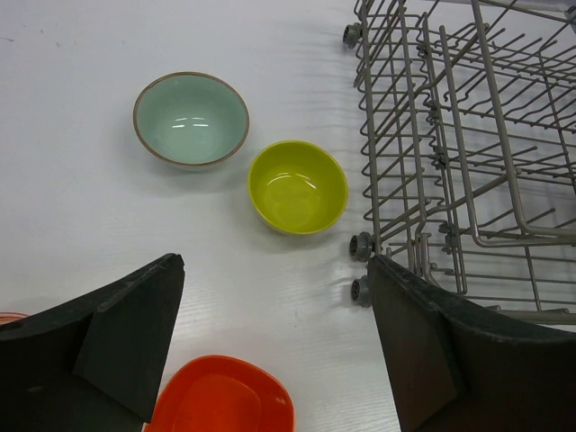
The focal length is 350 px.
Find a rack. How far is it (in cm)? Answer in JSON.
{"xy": [469, 105], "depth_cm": 54.2}
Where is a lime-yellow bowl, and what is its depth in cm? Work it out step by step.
Pixel: (297, 182)
Edges: (297, 140), (297, 234)
Apparent span = 234 - 140 = 94 px
Real span ≈ 10.8 cm
Depth = focal length × real span / apparent span = 350 × 10.8 / 94 = 40.2 cm
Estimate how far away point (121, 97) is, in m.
0.431
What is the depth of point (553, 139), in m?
0.557
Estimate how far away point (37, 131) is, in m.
0.394
